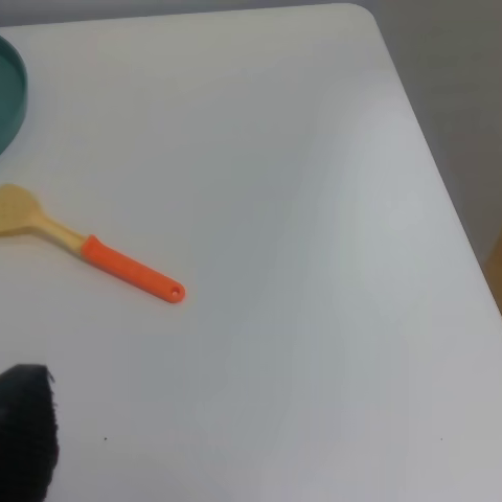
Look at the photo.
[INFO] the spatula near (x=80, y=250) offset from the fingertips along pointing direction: 31.8 cm
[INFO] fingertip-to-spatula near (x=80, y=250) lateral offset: 14.7 cm left
